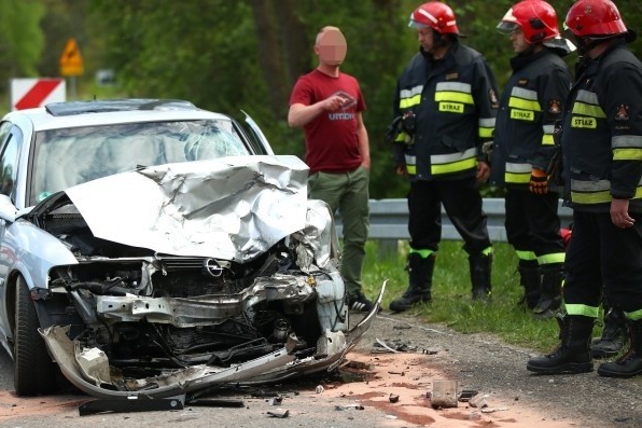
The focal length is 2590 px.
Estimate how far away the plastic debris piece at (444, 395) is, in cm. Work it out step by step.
Edges: (429, 394), (458, 394)
Actual size ~ 14.6 cm
Apparent size = 458 - 429 = 29 px
Distance from the camera = focal length * actual size / apparent size = 2590 * 14.6 / 29 = 1303.9 cm
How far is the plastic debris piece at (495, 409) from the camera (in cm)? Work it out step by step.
Edges: (480, 410), (509, 409)
Actual size ~ 14.3 cm
Apparent size = sqrt((509 - 480)**2 + (410 - 409)**2) = 29 px
Distance from the camera = focal length * actual size / apparent size = 2590 * 14.3 / 29 = 1277.1 cm
